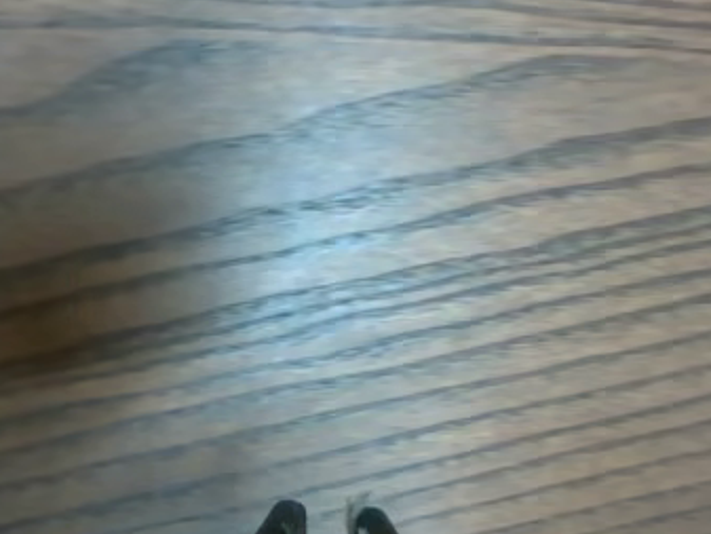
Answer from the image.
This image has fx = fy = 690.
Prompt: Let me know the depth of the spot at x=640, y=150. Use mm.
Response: 163 mm

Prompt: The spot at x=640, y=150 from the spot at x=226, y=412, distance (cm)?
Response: 11.2 cm

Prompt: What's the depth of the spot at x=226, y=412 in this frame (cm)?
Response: 13.9 cm

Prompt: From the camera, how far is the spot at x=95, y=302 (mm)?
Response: 132 mm

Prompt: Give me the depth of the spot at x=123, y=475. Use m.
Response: 0.134 m

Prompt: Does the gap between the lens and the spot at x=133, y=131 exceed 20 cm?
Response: No

